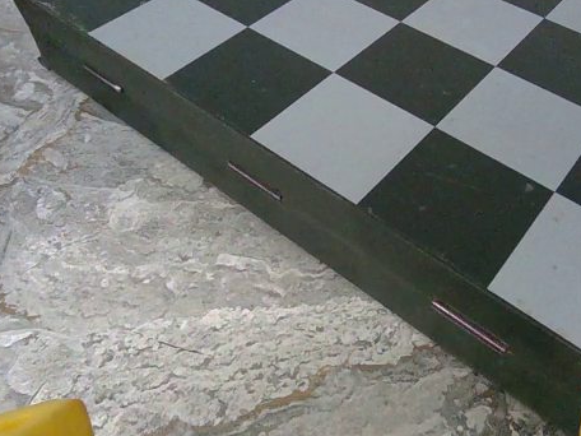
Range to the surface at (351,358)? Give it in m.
0.149 meters.
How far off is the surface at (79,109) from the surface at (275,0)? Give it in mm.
95 millimeters.
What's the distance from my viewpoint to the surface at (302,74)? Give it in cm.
16.7 centimeters.
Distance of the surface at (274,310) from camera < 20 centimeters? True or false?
True.
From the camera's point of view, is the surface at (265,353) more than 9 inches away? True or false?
False.
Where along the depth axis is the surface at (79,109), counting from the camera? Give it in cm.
22.0 centimeters.
